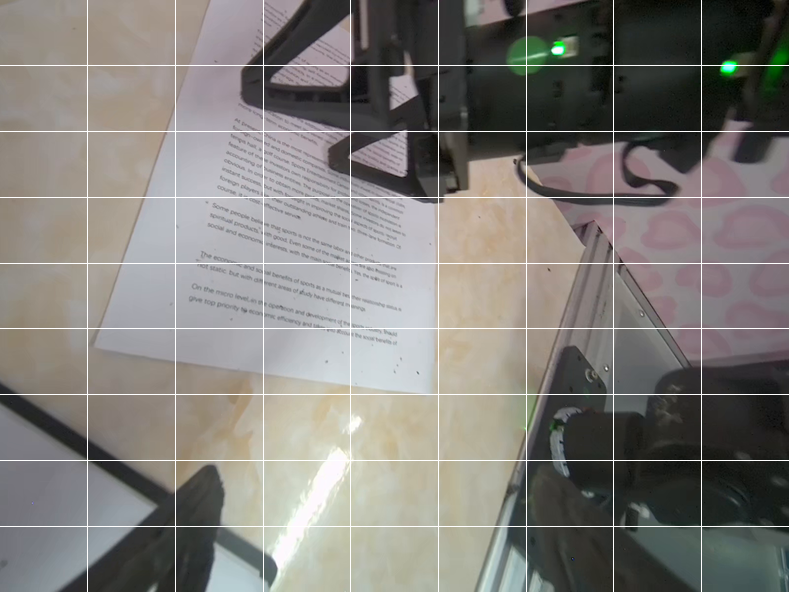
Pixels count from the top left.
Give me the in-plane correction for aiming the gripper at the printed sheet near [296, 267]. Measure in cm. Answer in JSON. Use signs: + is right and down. {"right_cm": -5.1, "down_cm": -0.2}
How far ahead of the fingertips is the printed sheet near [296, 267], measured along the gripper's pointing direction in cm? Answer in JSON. {"answer_cm": 15.1}
